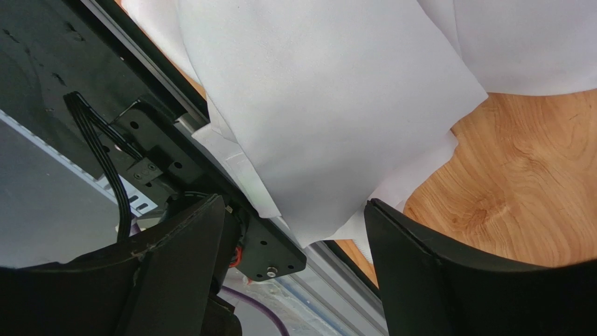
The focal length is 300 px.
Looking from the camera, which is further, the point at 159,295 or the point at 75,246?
the point at 75,246

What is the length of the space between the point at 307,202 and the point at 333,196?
15mm

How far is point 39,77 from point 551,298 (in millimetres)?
274

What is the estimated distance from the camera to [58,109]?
215mm

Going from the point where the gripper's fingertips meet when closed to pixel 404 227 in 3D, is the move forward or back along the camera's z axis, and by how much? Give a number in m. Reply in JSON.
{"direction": "back", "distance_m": 0.051}

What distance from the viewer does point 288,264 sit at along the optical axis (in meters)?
0.291

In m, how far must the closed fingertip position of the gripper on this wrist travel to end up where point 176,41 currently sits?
0.115

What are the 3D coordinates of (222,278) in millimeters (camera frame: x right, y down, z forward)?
(-51, 80, 213)

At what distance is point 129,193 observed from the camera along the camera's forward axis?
263mm

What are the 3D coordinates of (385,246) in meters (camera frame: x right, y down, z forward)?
(0.034, 0.029, 0.110)

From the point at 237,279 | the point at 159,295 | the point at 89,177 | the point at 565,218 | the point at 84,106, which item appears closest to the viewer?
the point at 159,295

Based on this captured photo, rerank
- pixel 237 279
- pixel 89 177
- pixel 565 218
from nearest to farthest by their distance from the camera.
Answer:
1. pixel 565 218
2. pixel 89 177
3. pixel 237 279

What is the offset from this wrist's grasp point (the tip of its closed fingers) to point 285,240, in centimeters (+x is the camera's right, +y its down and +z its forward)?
(-0.8, 4.9, 12.1)

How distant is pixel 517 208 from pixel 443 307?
18.8cm

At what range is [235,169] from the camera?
0.207 metres

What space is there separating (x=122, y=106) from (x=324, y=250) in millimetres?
203

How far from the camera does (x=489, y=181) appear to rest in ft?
0.657

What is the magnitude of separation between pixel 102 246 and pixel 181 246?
30.4cm

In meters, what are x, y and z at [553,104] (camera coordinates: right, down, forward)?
(0.141, -0.034, 0.162)

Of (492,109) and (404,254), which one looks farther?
(492,109)

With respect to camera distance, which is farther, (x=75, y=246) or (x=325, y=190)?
(x=75, y=246)

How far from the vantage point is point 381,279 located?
11.7 centimetres

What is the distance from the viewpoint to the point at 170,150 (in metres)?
0.223

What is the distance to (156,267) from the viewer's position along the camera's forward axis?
79mm

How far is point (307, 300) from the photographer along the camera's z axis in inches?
13.45

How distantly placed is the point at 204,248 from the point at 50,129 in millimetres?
199

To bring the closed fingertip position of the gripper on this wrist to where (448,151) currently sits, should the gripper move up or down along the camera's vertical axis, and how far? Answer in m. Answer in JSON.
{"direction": "up", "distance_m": 0.026}
